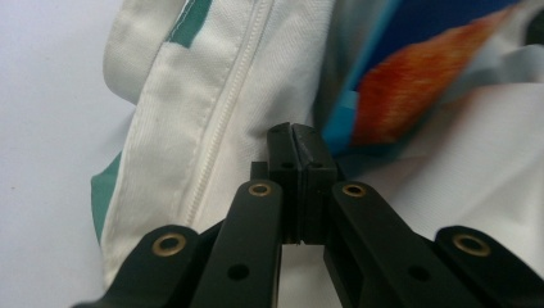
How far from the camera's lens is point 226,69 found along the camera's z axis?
12.2 cm

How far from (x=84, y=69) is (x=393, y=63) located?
0.667 feet

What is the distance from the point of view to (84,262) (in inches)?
5.64

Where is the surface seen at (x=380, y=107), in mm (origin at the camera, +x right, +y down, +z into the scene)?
(43, -19, 110)

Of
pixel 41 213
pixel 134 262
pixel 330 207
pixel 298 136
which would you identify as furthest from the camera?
pixel 41 213

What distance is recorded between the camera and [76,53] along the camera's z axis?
0.199 metres

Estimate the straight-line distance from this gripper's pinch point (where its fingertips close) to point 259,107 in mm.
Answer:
17

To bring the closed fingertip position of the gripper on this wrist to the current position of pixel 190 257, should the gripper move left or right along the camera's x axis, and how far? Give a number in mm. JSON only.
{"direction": "left", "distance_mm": 22}

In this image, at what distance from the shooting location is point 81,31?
0.209 meters

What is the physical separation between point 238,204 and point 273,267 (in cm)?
2.3

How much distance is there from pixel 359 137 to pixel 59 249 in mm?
165

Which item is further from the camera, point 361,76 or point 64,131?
point 64,131

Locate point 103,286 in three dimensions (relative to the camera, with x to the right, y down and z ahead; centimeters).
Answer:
(-8.5, 6.7, 13.9)

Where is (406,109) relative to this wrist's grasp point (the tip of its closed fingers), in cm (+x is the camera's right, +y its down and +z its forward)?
(5.3, -1.4, 1.1)

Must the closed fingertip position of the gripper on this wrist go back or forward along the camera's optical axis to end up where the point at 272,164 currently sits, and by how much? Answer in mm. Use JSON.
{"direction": "back", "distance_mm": 20}

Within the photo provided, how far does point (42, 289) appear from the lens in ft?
0.449

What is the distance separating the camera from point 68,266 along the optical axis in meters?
0.142

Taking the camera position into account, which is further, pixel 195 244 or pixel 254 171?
pixel 254 171

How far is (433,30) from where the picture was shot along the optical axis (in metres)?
0.078

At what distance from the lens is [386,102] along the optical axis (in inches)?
4.25

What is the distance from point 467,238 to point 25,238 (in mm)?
195

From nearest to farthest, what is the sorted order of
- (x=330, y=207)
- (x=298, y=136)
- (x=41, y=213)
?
(x=330, y=207) → (x=298, y=136) → (x=41, y=213)

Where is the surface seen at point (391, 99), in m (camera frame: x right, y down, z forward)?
(0.046, -0.021, 0.107)

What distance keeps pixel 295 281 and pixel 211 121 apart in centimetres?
8.6

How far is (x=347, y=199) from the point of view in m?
0.074

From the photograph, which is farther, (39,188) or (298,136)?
(39,188)

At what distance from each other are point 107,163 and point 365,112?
0.489ft
